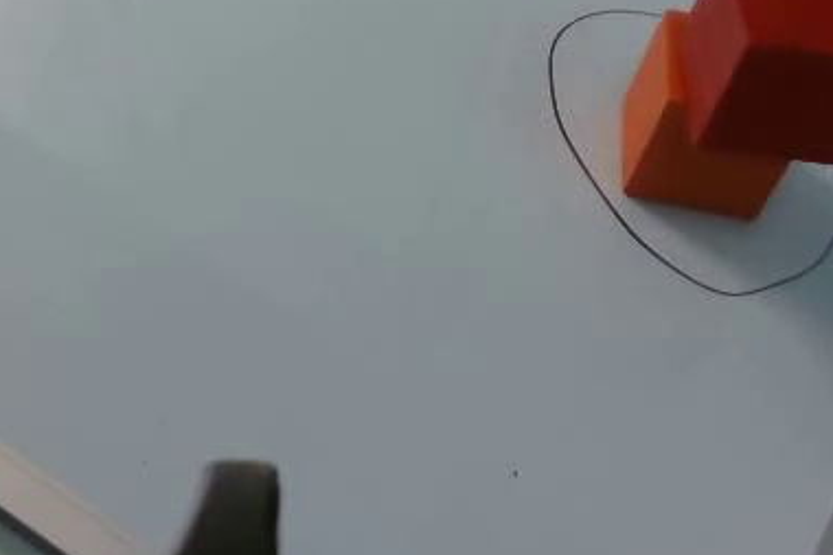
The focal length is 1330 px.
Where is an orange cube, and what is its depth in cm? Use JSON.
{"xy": [663, 167], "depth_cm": 48.0}
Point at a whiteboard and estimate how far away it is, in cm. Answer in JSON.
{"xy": [161, 145], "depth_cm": 50.0}
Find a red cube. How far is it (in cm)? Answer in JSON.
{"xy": [794, 51], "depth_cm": 40.7}
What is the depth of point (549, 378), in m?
0.444
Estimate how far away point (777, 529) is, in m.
0.414
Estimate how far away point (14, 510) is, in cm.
40.2
